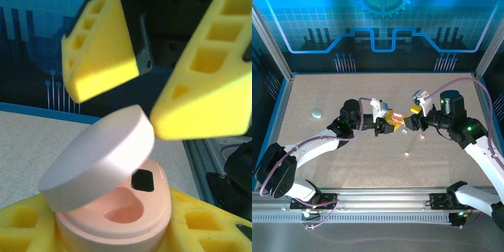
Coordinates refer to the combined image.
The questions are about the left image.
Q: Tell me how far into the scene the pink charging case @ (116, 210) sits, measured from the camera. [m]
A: 0.063 metres
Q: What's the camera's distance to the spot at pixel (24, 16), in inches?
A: 21.9 inches
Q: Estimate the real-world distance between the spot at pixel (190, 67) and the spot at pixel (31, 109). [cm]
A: 71.5 centimetres
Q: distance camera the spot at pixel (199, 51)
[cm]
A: 7.4 centimetres
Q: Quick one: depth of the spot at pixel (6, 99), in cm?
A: 69.6 centimetres
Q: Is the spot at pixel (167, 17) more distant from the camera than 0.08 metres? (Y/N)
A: Y
